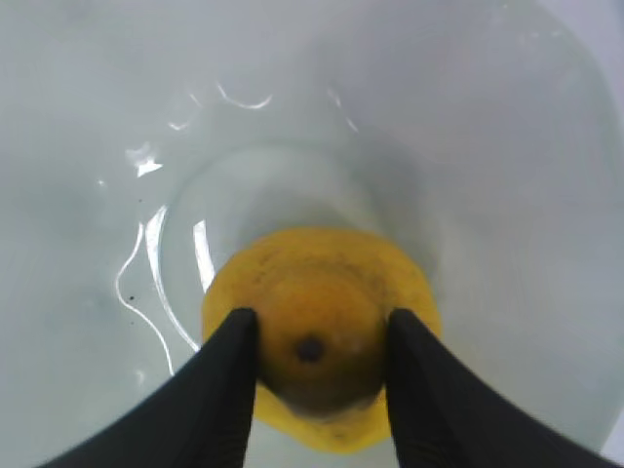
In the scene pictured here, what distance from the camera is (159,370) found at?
0.18 m

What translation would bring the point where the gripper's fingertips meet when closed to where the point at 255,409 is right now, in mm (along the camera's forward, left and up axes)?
(11, 18, -20)

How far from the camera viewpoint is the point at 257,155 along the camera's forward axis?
185 mm

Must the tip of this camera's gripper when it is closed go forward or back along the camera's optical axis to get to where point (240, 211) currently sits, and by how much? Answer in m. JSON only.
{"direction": "forward", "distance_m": 0.065}

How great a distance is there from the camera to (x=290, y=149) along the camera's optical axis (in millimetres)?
186

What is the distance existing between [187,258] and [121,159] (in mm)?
44

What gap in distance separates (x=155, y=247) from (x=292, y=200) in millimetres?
55

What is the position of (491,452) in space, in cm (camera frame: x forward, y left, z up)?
(6.4, -2.4, -3.1)

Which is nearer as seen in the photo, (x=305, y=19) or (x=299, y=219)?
(x=305, y=19)

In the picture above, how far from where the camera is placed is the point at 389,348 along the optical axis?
0.11m

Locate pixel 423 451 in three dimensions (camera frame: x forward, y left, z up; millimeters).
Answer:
(88, -20, -42)

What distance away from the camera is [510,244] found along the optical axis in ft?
0.54

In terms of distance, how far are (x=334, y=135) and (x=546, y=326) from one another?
0.10m

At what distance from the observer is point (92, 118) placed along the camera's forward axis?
0.16 m

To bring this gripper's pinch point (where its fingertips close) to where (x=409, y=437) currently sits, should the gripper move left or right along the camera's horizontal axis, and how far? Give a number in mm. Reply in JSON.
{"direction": "right", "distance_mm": 17}

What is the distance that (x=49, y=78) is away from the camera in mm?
150

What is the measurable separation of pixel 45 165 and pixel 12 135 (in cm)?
1.4

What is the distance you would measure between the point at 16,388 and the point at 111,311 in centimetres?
3.8

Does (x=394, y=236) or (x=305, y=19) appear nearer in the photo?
(x=305, y=19)

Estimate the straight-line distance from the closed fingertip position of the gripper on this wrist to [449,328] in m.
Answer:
0.07

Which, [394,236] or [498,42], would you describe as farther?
[394,236]

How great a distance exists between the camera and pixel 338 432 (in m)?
0.13

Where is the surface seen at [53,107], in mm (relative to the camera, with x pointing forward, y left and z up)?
(154, 83, 35)

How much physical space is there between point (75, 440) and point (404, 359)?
0.384 feet

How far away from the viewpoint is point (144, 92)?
0.17 m
